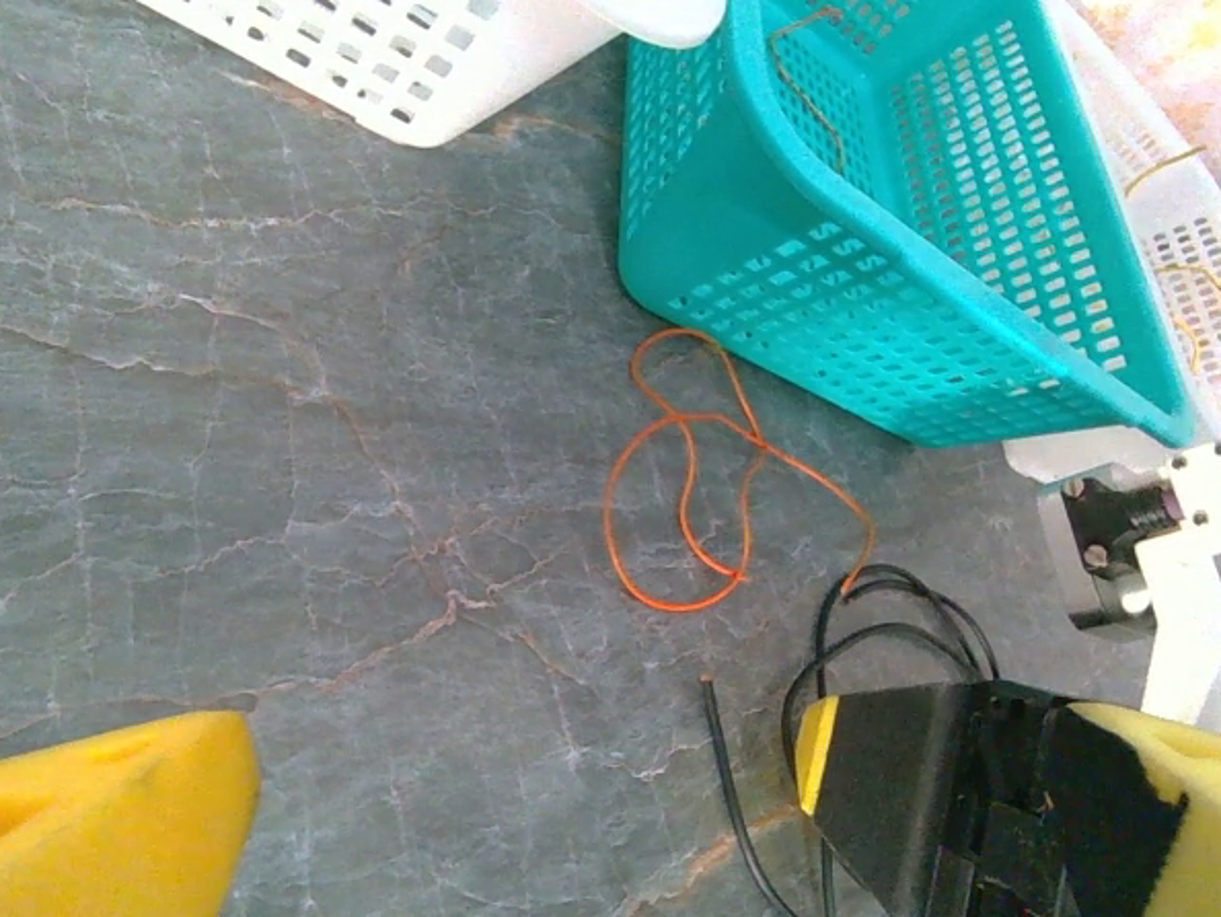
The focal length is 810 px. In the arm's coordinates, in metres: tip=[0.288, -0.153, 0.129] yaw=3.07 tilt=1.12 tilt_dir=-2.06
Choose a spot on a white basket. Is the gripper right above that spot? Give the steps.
White basket: pixel (420, 46)
Spot straight below the gripper: (300, 823)
Offset right in the image ≈ -0.024 m (measured parallel to the ground, though from here the point appears right of the landing spot)
Offset up in the image ≈ 0.182 m
Image right, in the arm's axes = (cos(yaw), sin(yaw)) = (cos(3.07), sin(3.07)) = (-0.997, 0.072)
Image up, in the arm's axes = (-sin(yaw), cos(yaw)) = (-0.072, -0.997)
Move = offset right × image right + offset up × image up = -0.024 × (-0.997, 0.072) + 0.182 × (-0.072, -0.997) = (0.011, -0.183) m
Target = tip + move = (0.288, -0.153) + (0.011, -0.183) = (0.299, -0.336) m
Distance to move = √(0.011² + (-0.183)²) = 0.183 m
Lined up (within 0.02 m)? 0.183 ≥ 0.02, so no
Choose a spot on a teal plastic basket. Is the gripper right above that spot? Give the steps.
Teal plastic basket: pixel (985, 315)
Spot straight below the gripper: (300, 823)
Offset right in the image ≈ 0.138 m
Offset up in the image ≈ 0.137 m
Image right, in the arm's axes = (cos(yaw), sin(yaw)) = (cos(3.07), sin(3.07)) = (-0.997, 0.072)
Image up, in the arm's axes = (-sin(yaw), cos(yaw)) = (-0.072, -0.997)
Move = offset right × image right + offset up × image up = 0.138 × (-0.997, 0.072) + 0.137 × (-0.072, -0.997) = (-0.147, -0.127) m
Target = tip + move = (0.288, -0.153) + (-0.147, -0.127) = (0.141, -0.280) m
Distance to move = √((-0.147)² + (-0.127)²) = 0.194 m
Lined up (within 0.02 m)? 0.194 ≥ 0.02, so no
